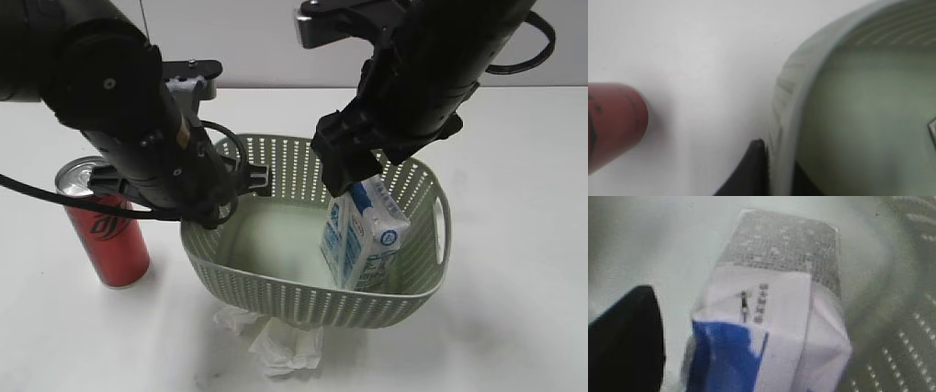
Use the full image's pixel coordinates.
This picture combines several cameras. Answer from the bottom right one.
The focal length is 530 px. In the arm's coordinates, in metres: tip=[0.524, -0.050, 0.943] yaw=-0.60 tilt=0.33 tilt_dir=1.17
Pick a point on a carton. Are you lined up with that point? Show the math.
Carton: at (768, 386)
Spot straight below the gripper: (804, 327)
Error right in the picture ≈ -0.009 m
Error up in the picture ≈ -0.012 m
Picture right, in the arm's axes = (cos(yaw), sin(yaw)) = (cos(-0.60), sin(-0.60)) = (0.825, -0.565)
Picture up, in the arm's axes = (-sin(yaw), cos(yaw)) = (0.565, 0.825)
Move = error right * picture right + error up * picture up = -0.009 * (0.825, -0.565) + (-0.012) * (0.565, 0.825) = (-0.014, -0.005) m
New position = tip + move = (0.524, -0.050) + (-0.014, -0.005) = (0.510, -0.055) m
Length of the move = sqrt((-0.014)^2 + (-0.005)^2) = 0.015 m
Lined up (within 0.02 m)? 0.015 < 0.02, so yes
